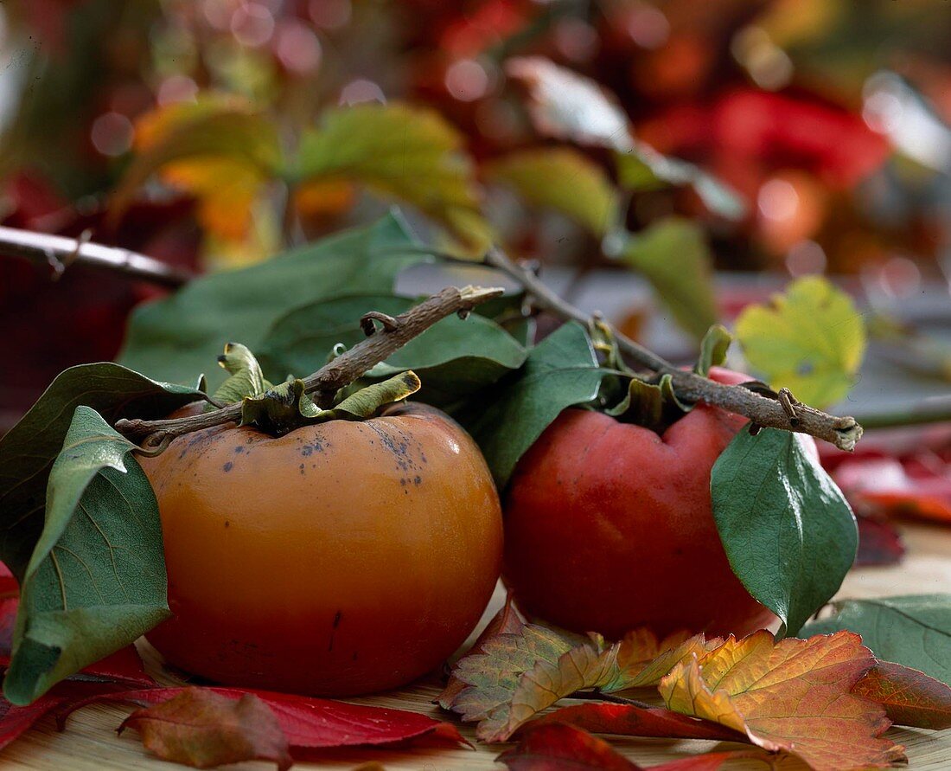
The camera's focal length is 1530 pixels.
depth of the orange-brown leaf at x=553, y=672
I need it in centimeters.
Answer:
28.6
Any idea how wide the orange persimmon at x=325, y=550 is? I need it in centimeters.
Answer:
6.5
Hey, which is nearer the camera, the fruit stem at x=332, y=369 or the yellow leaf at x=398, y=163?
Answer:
fruit stem
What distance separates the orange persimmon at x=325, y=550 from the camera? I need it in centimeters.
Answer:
29.0
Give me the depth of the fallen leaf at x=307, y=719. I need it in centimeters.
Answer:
28.0
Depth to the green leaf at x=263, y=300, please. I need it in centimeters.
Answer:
42.1
